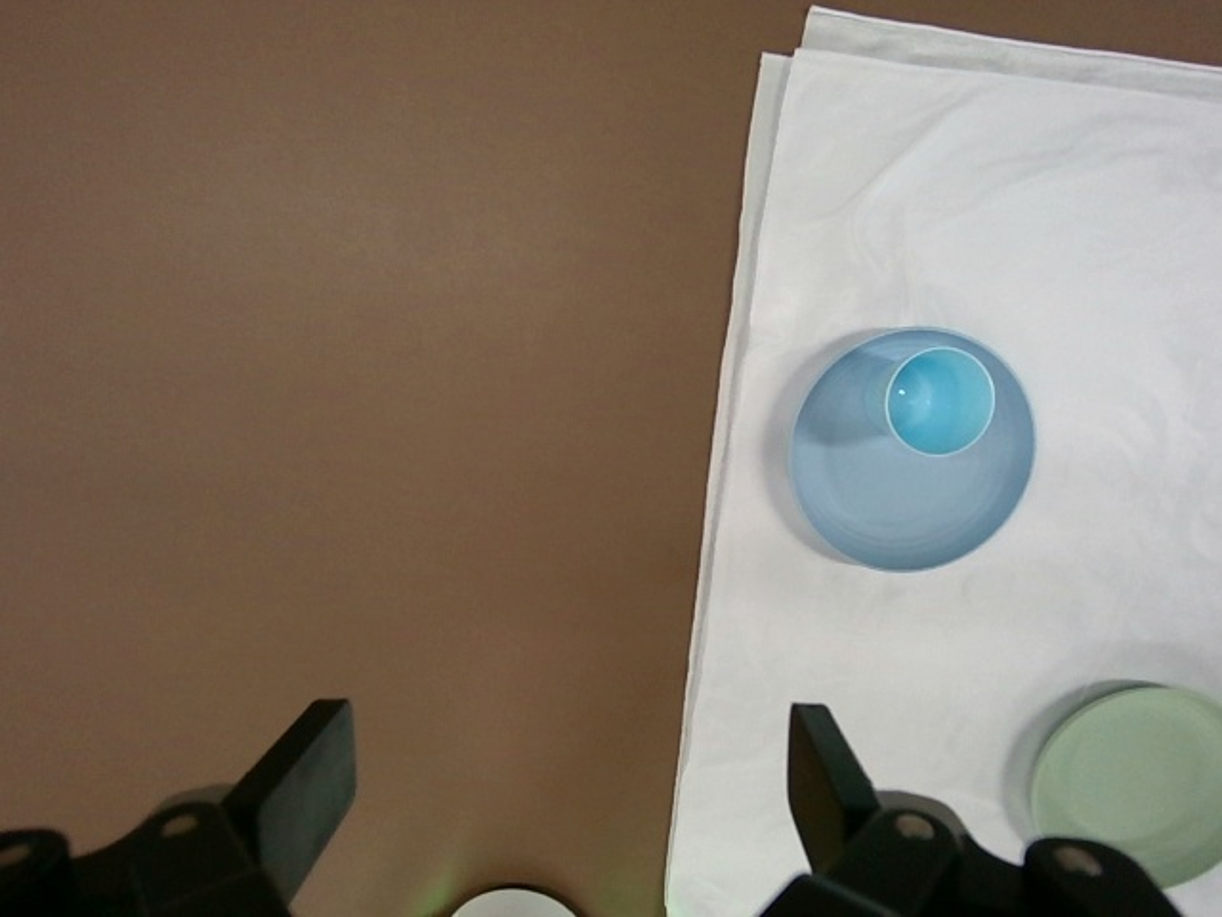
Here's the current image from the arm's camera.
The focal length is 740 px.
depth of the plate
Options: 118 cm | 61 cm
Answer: 61 cm
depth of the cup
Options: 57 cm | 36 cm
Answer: 57 cm
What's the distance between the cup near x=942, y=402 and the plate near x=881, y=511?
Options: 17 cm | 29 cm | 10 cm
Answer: 10 cm
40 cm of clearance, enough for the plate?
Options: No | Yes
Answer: Yes
